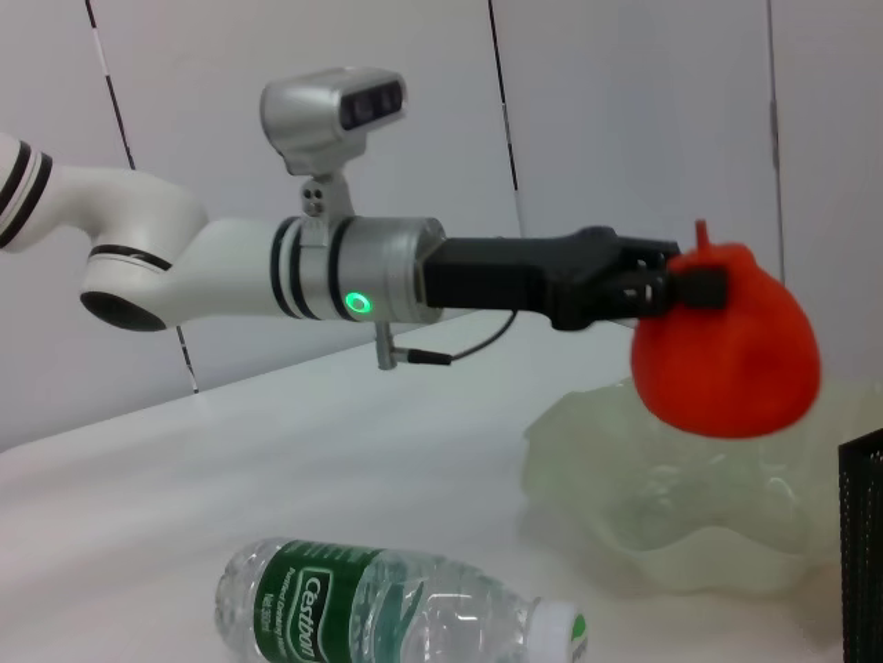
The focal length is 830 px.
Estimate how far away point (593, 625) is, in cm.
41.7
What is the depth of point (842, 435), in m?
0.490
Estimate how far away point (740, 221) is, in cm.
65.4
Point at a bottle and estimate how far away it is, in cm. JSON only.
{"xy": [305, 601], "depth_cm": 38.8}
